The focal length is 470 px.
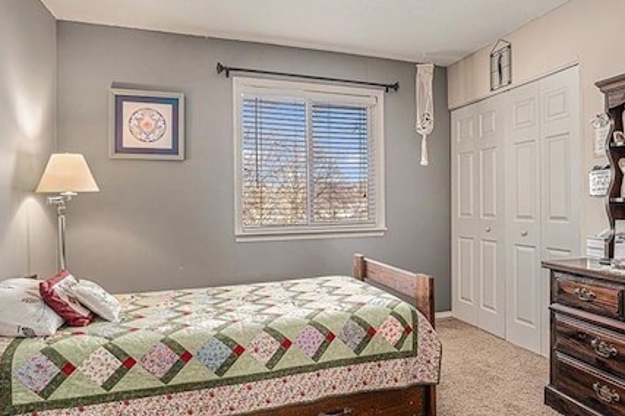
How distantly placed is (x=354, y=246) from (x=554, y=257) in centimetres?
177

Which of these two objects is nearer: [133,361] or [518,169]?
[133,361]

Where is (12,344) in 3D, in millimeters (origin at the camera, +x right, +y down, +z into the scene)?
(-1162, 542, 1941)

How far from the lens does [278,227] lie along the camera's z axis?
4.24m

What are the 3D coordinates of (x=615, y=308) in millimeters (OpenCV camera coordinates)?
(1488, 490, 2127)

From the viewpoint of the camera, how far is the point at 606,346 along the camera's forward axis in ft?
7.08

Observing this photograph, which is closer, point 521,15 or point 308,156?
point 521,15

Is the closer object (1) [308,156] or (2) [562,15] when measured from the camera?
(2) [562,15]

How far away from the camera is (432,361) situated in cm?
239

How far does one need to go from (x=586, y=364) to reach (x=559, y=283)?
1.51 ft

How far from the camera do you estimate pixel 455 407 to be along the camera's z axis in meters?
2.60

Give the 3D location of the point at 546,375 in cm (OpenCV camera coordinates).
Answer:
(162, 116, 302)

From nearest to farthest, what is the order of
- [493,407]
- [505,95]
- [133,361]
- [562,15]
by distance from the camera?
[133,361], [493,407], [562,15], [505,95]

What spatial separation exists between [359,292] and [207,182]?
186cm

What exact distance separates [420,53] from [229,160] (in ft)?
6.61

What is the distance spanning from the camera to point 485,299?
165 inches

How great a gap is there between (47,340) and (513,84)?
142 inches

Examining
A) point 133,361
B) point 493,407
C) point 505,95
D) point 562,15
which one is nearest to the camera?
point 133,361

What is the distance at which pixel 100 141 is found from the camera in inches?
153

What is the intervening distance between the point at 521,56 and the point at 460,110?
0.96 metres

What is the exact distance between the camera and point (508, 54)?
3.85m

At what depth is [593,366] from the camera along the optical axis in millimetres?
2243

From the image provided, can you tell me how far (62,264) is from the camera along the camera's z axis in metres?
3.59
